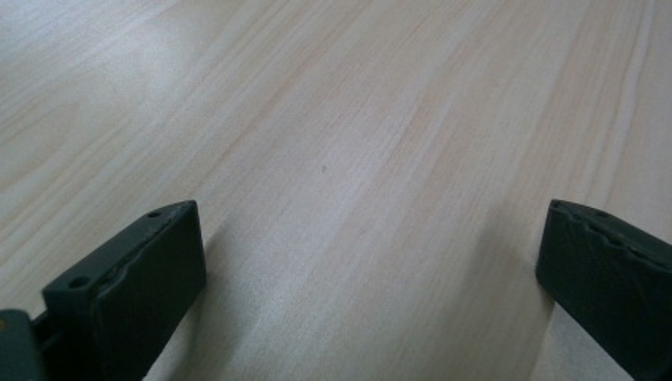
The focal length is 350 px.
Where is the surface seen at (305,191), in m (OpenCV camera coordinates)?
(-0.010, 0.000, 0.111)

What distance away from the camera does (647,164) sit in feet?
0.374

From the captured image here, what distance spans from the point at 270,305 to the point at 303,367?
0.060 feet

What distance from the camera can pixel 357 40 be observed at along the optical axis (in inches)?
5.60

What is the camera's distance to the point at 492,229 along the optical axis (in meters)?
0.105

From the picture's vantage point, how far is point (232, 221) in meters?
0.106

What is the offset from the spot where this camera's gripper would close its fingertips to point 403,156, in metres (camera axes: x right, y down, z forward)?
(0.013, -0.019, 0.004)

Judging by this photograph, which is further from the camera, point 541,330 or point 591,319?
point 541,330

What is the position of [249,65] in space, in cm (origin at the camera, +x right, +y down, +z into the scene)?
(-3.4, -4.9, 13.6)

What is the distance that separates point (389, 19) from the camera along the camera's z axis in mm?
147

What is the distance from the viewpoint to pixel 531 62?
0.443 ft

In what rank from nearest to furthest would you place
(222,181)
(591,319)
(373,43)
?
1. (591,319)
2. (222,181)
3. (373,43)

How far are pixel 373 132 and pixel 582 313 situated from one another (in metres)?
0.078

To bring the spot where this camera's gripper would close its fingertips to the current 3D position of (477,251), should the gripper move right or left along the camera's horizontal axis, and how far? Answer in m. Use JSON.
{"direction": "right", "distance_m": 0.033}

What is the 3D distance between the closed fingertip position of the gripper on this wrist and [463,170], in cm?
3.6

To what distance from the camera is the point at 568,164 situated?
0.114 metres

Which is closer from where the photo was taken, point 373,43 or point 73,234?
point 73,234

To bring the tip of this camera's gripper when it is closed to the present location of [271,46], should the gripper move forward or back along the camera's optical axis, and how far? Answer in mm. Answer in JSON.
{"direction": "forward", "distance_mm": 27}

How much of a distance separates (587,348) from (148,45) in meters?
0.183

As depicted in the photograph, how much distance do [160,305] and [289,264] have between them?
38 millimetres

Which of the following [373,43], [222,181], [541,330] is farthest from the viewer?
[373,43]

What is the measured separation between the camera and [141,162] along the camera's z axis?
0.380 ft

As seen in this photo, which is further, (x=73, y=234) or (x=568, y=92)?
(x=568, y=92)

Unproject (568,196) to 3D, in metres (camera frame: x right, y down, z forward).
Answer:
(0.075, 0.002, 0.110)

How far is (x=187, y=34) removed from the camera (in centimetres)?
14.4

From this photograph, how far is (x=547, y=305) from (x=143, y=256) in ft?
0.335
